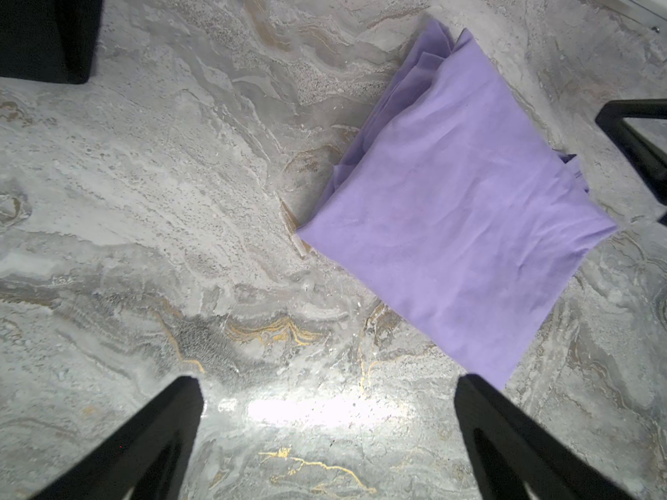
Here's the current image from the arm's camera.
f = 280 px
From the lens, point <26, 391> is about 19.5 centimetres away.
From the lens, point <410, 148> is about 22.3 centimetres away.
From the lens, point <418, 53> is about 24.6 centimetres away.
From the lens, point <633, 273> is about 34.7 centimetres away.
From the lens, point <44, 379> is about 19.8 centimetres away.
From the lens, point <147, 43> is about 19.6 centimetres away.
